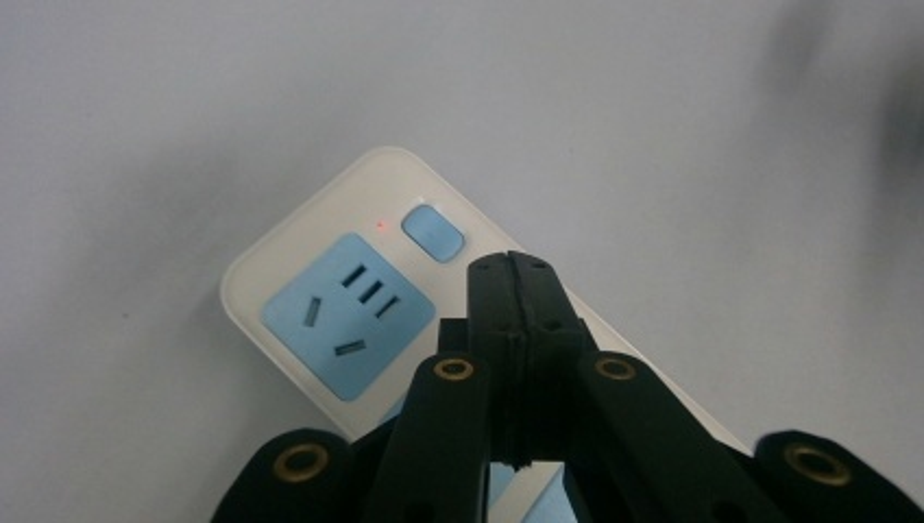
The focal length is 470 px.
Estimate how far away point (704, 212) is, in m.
0.19
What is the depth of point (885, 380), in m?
0.18
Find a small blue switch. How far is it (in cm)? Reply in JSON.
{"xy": [428, 227], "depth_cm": 14.0}
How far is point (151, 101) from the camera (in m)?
0.17
